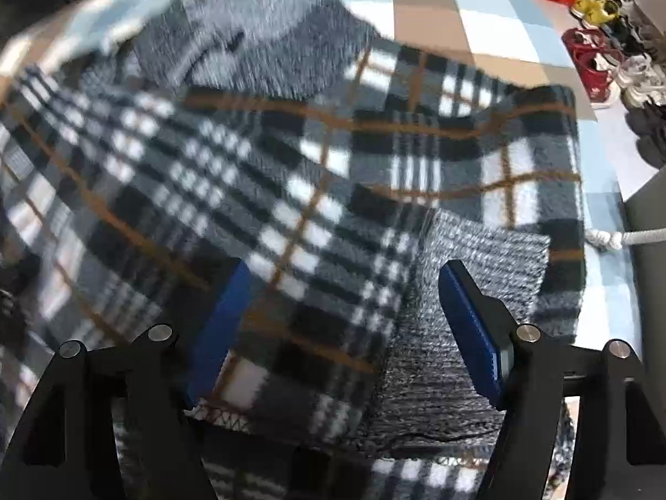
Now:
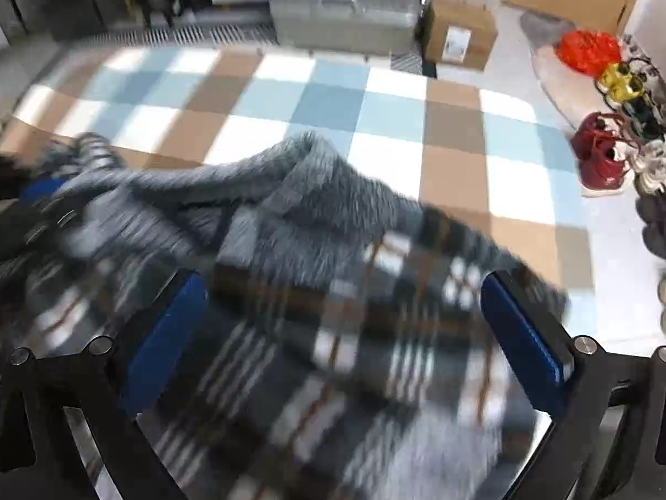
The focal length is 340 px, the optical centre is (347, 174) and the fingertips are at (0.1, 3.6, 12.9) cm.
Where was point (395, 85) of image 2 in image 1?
out of view
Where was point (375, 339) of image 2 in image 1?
[369, 145]
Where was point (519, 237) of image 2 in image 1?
[504, 67]
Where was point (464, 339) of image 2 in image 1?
[471, 147]
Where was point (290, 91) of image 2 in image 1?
out of view
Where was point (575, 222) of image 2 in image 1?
[559, 63]
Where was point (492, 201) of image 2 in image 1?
[471, 42]
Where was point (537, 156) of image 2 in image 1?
[511, 14]
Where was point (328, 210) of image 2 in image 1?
[306, 32]
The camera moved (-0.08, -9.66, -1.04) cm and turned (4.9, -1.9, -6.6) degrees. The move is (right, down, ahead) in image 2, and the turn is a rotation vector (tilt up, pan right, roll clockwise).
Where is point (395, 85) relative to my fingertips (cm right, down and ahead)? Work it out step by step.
Same point in image 1: out of view, so can't triangulate
Estimated depth ≈ 35.3 cm
Right of the camera ≈ 5.1 cm
Down from the camera ≈ -9.5 cm
Offset = (right, down, depth) − fingertips = (5.1, -9.5, 35.3) − (0.1, 3.6, 12.9) = (5.0, -13.1, 22.4) cm
Would the fingertips close on that exact spot? no
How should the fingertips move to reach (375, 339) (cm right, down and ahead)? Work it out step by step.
Same point in image 1: (369, 145)
Lens distortion: too large to triangulate
Estimated depth ≈ 18.9 cm
Right of the camera ≈ 1.8 cm
Down from the camera ≈ 10.0 cm
Offset = (right, down, depth) − fingertips = (1.8, 10.0, 18.9) − (0.1, 3.6, 12.9) = (1.7, 6.4, 6.0) cm
Would the fingertips close on that exact spot? no
